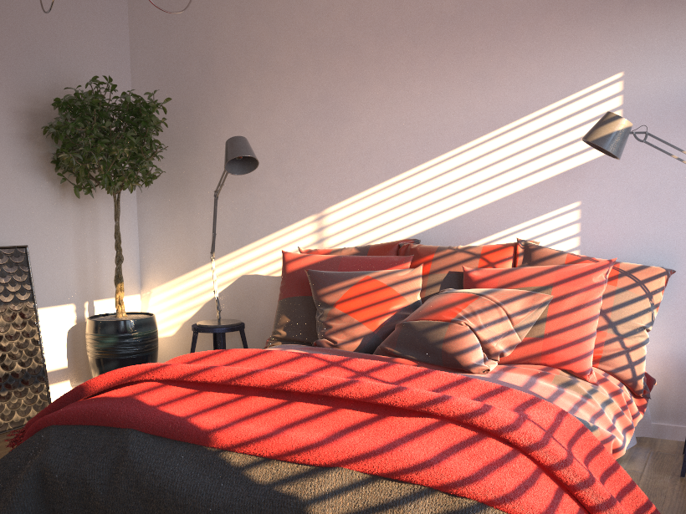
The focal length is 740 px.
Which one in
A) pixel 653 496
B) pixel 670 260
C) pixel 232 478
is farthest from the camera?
pixel 670 260

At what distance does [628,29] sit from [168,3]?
9.79ft

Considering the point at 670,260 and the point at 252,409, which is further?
the point at 670,260

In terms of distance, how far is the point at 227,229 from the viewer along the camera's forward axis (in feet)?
16.4

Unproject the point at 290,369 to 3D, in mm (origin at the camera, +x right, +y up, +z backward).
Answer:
(-195, -422, -2750)

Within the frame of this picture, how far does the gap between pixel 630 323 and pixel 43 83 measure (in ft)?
12.0

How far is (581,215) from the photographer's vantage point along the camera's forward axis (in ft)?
12.8

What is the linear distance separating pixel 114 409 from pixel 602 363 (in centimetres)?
212

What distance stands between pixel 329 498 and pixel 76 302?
3.33m

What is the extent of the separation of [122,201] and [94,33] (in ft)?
3.62

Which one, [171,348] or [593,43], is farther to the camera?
[171,348]

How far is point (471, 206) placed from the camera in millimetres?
4166

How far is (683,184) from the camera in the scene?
3.64 metres

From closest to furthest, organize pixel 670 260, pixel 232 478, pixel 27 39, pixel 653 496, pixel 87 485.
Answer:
pixel 232 478 → pixel 87 485 → pixel 653 496 → pixel 670 260 → pixel 27 39

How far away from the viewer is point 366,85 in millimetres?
4440

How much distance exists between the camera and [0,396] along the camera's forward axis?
4.07 metres

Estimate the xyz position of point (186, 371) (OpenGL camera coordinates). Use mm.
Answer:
(-553, -405, -2608)

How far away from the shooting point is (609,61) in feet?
12.4

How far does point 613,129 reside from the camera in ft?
10.6

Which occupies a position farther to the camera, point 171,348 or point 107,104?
point 171,348

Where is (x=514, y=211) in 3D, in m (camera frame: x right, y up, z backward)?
(0.94, 0.25, -4.05)

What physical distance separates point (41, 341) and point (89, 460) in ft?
6.96

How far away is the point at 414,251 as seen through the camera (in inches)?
160
